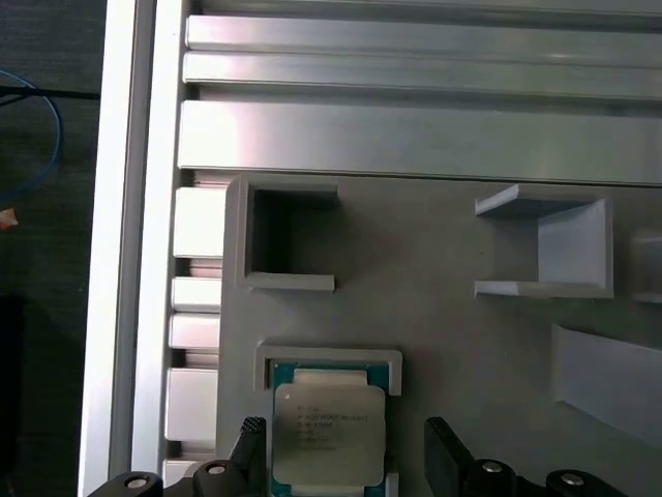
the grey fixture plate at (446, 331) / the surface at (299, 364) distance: 2.5 in
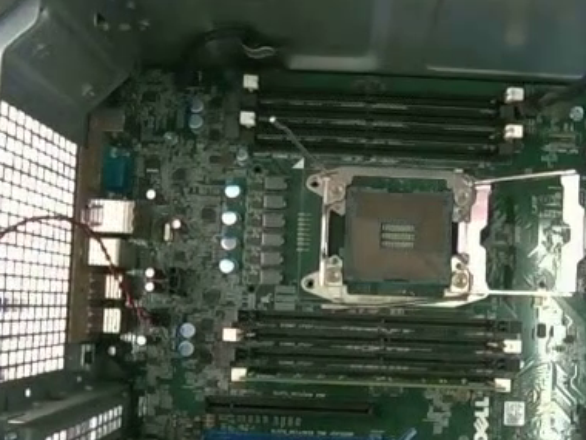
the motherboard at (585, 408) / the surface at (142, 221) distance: 10.3 in
